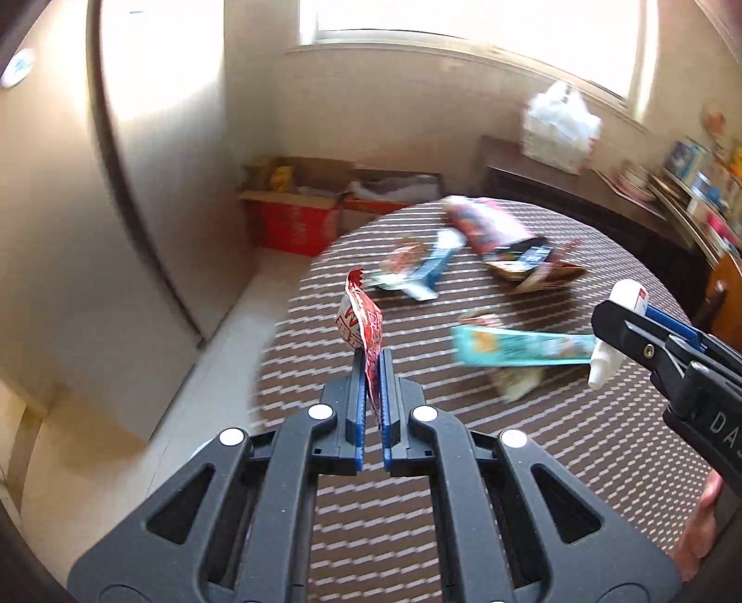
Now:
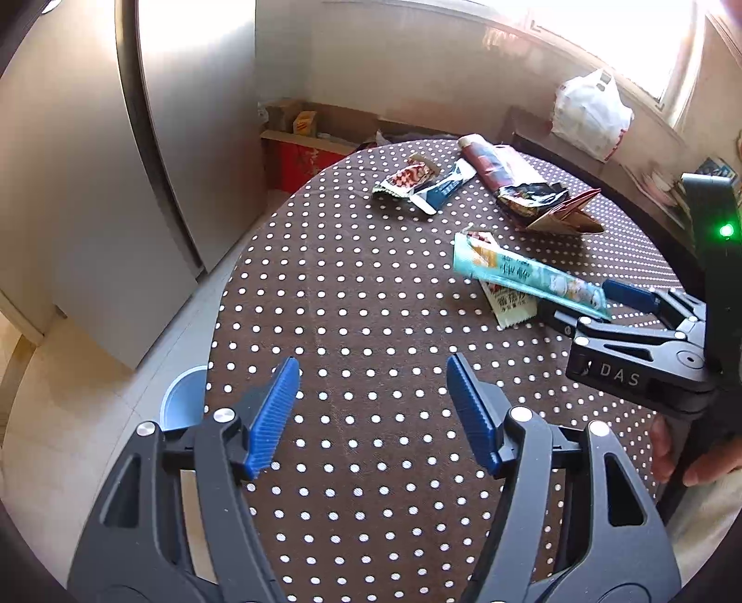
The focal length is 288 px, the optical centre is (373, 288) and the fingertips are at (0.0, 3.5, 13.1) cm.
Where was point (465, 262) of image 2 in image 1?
[471, 353]
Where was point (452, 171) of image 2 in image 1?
[439, 242]
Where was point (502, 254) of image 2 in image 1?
[501, 334]
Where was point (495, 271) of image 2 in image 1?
[497, 354]
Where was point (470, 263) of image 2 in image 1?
[475, 353]
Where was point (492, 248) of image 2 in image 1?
[491, 330]
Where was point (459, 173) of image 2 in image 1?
[446, 243]
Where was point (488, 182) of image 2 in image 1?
[475, 246]
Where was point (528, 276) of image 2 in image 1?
[527, 350]
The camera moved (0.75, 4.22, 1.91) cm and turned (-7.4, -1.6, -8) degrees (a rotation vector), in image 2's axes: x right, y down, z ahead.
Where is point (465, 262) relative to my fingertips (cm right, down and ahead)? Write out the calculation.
Match in image 1: (471, 353)
Lens distortion: too large to triangulate
Depth by eye ≈ 16.6 cm
Right of the camera ≈ 5.5 cm
Down from the camera ≈ -1.5 cm
Offset = (right, down, depth) - fingertips = (5.5, -1.5, 16.6) - (0.0, 3.5, 13.1) = (5.5, -5.0, 3.5) cm
If I closed now, would that point be between the fingertips? no
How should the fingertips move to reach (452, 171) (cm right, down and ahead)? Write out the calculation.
Match in image 1: (439, 242)
Lens distortion: too large to triangulate
Depth by eye ≈ 24.9 cm
Right of the camera ≈ 7.5 cm
Down from the camera ≈ -11.0 cm
Offset = (right, down, depth) - fingertips = (7.5, -11.0, 24.9) - (0.0, 3.5, 13.1) = (7.5, -14.5, 11.8) cm
If I closed now, would that point be between the fingertips? no
